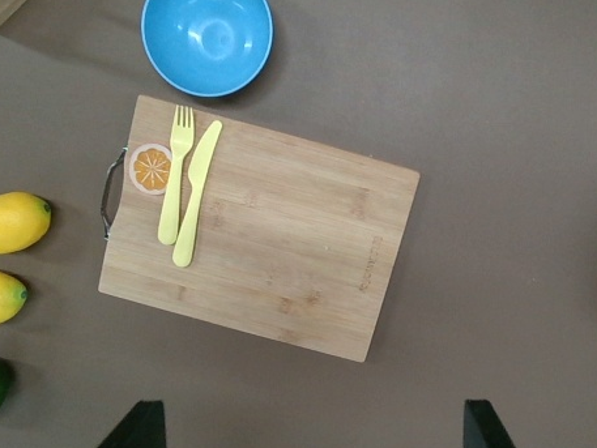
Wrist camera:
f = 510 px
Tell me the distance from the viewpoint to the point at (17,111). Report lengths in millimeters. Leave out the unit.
613

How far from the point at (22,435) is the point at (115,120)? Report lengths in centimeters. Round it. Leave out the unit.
42

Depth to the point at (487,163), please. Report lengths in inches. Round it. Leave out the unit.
22

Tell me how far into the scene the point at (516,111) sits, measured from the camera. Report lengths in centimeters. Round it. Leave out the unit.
56

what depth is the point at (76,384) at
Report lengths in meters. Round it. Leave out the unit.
0.66

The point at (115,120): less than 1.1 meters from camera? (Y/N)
Y

